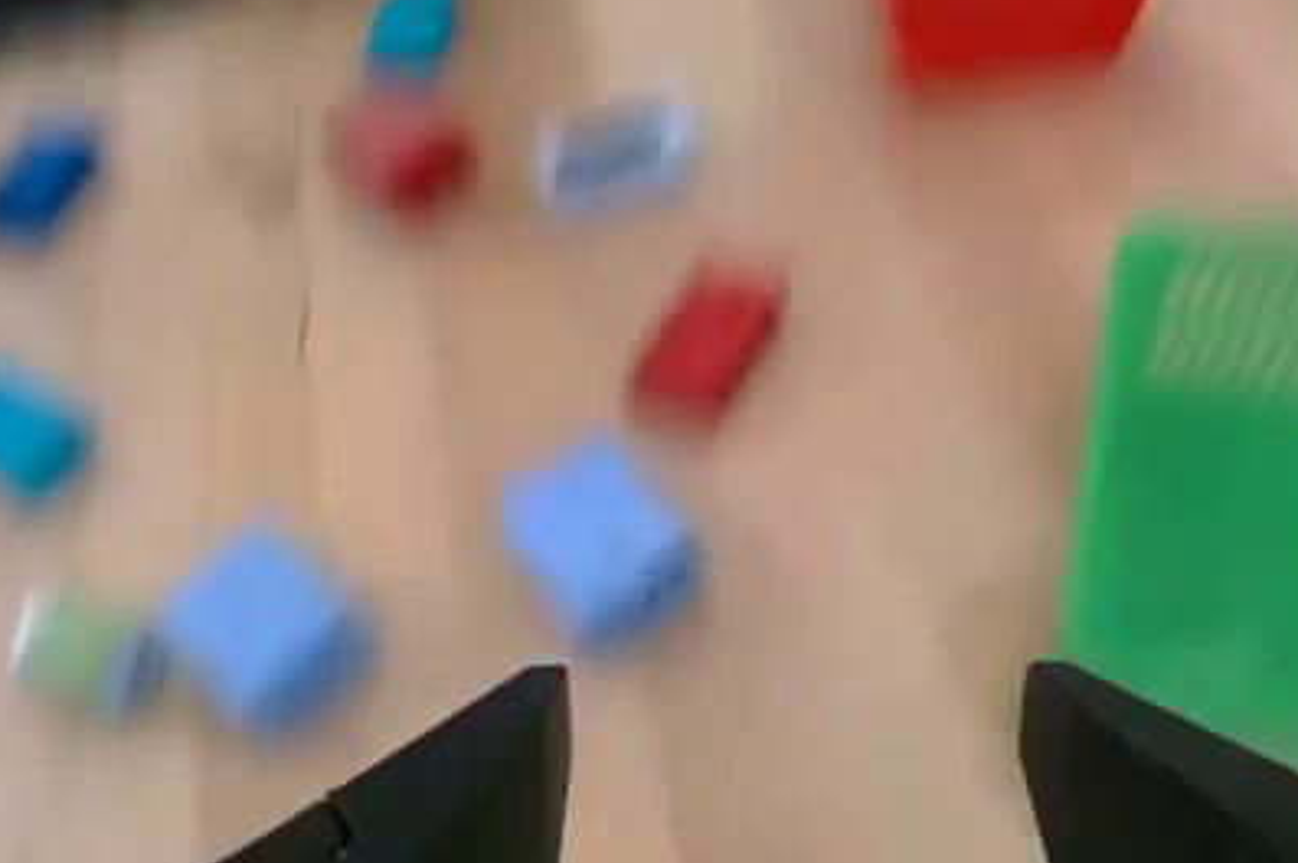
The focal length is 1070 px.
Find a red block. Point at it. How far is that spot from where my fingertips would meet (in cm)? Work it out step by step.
Where the fingertips would meet: pixel (811, 710), depth ≈ 10.9 cm
Red block: pixel (707, 338), depth ≈ 35.7 cm
Forward = object depth - fingertip depth = 35.7 - 10.9 = 24.8 cm
Right of the fingertips ≈ -1.1 cm
Down from the fingertips ≈ -8.2 cm
Distance = √(forward² + right² + down²) = √(24.8² + (-1.1)² + (-8.2)²) = 26.1 cm
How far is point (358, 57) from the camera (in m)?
0.479
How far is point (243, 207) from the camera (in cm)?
44.1
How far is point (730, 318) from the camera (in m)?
0.357
